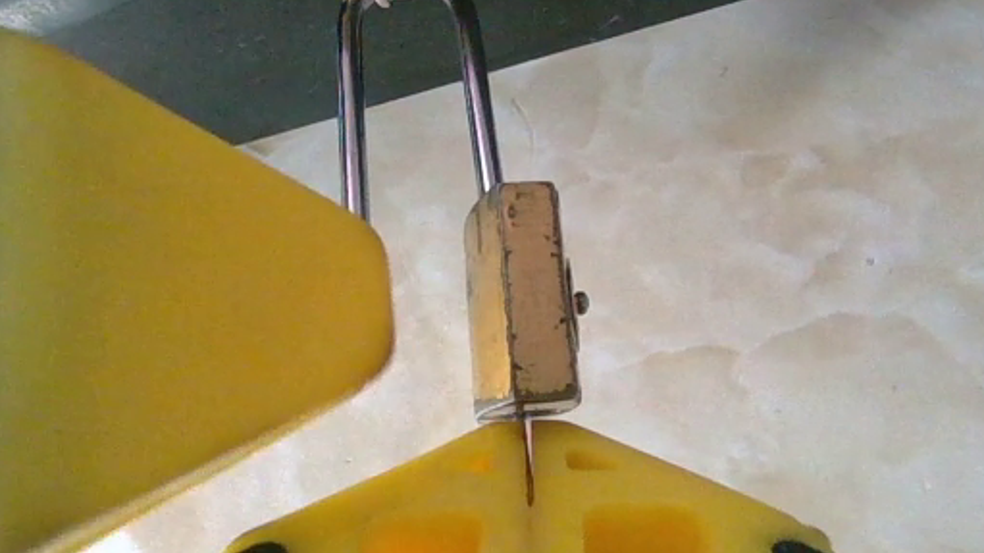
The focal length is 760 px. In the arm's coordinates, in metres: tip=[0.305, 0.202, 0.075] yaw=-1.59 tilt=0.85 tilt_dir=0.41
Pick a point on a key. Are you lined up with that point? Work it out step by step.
Key: pixel (528, 453)
Going straight down, the gripper lands at: (525, 462)
Gap right in the picture: about 0.006 m
Gap up in the picture: about 0.002 m
Picture right, in the arm's axes = (cos(yaw), sin(yaw)) = (cos(-1.59), sin(-1.59)) = (-0.019, -1.000)
Picture up, in the arm's axes = (-sin(yaw), cos(yaw)) = (1.000, -0.019)
Move = gap right * picture right + gap up * picture up = 0.006 * (-0.019, -1.000) + 0.002 * (1.000, -0.019) = (0.002, -0.006) m
Goal = tip + move = (0.305, 0.202) + (0.002, -0.006) = (0.307, 0.196) m
Length of the move = sqrt(0.002^2 + (-0.006)^2) = 0.006 m
Lined up (within 0.02 m)? 0.006 < 0.02, so yes
